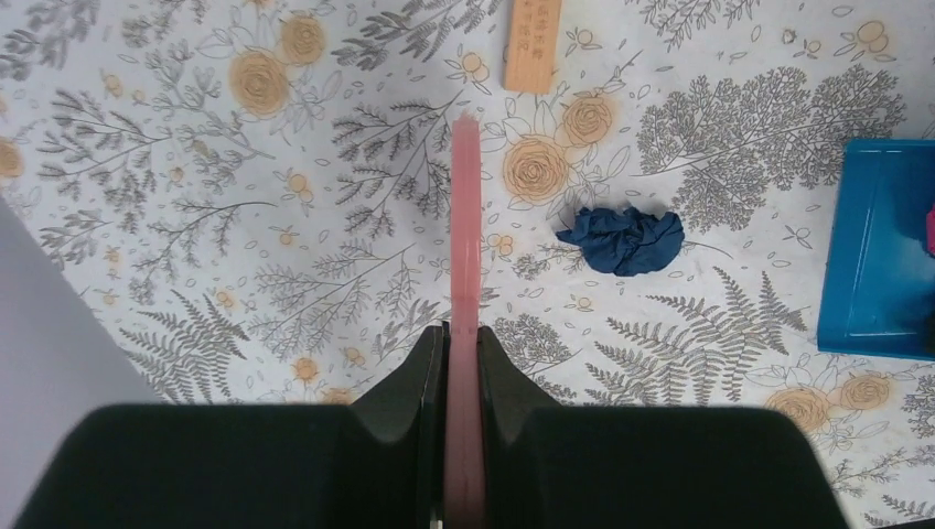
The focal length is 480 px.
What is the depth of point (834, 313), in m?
0.284
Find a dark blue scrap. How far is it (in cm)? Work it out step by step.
Pixel: (627, 241)
Edge pixels: (562, 241), (683, 241)
Apparent span = 683 − 562 = 121 px
Physical span ≈ 6.8 cm
Distance = focal length × physical span ÷ apparent span = 480 × 6.8 ÷ 121 = 27.0 cm
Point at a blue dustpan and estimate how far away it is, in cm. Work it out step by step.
Pixel: (878, 298)
Edge pixels: (876, 140), (876, 355)
Apparent span = 355 − 140 = 215 px
Physical span ≈ 12.5 cm
Distance = focal length × physical span ÷ apparent span = 480 × 12.5 ÷ 215 = 27.9 cm
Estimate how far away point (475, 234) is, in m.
0.148
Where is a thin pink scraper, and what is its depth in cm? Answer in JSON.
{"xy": [462, 413], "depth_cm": 10.2}
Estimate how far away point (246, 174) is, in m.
0.321
